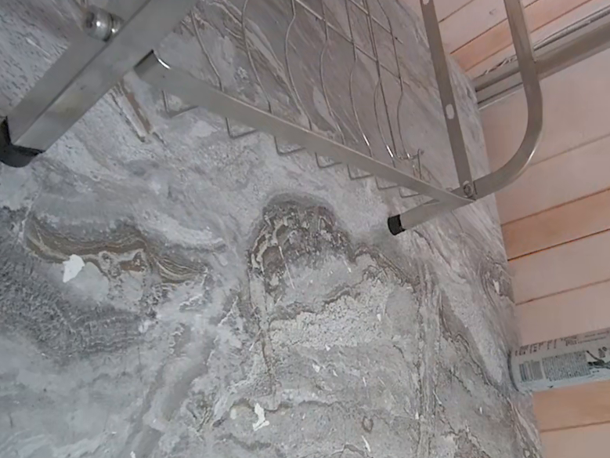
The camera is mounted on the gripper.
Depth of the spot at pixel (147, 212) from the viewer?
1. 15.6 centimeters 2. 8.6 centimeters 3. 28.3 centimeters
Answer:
3.
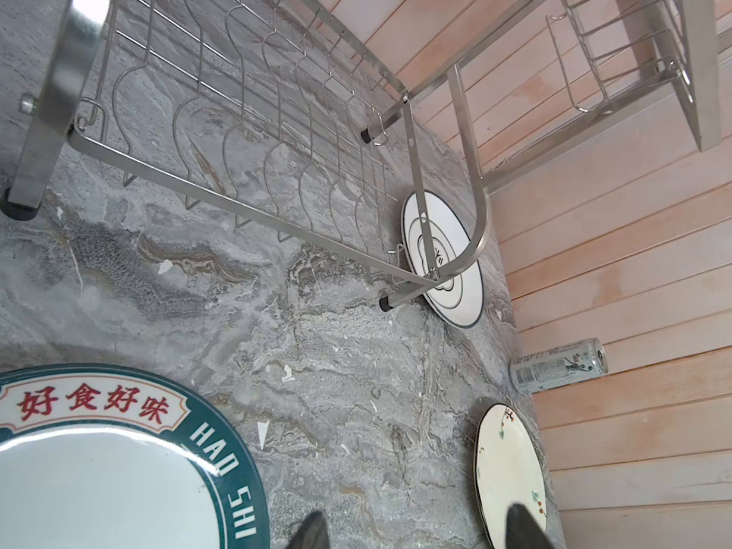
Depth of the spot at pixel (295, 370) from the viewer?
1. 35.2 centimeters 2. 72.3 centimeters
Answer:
1.
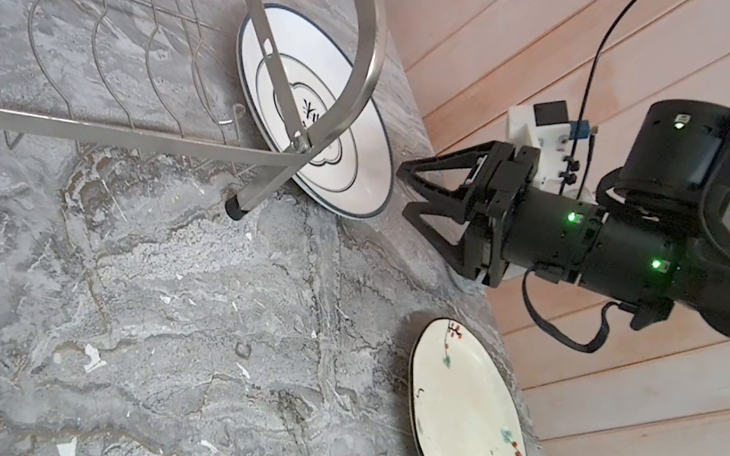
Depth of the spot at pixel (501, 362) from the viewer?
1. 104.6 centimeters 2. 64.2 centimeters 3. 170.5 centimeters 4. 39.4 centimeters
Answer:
2.
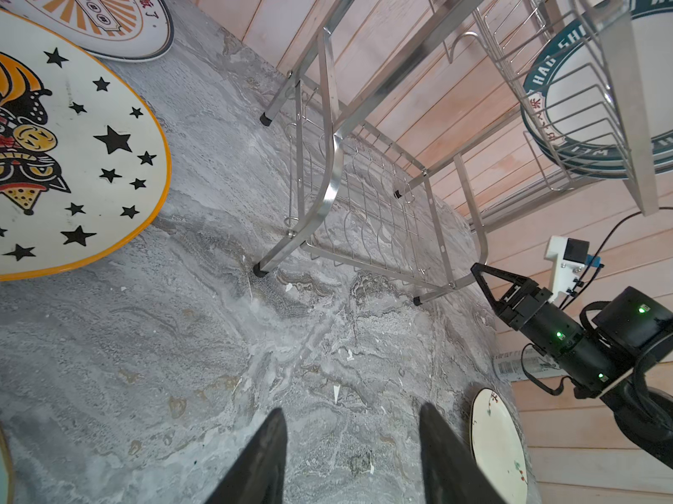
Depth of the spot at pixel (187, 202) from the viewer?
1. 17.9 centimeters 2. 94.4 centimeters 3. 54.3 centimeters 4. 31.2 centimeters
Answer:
4.
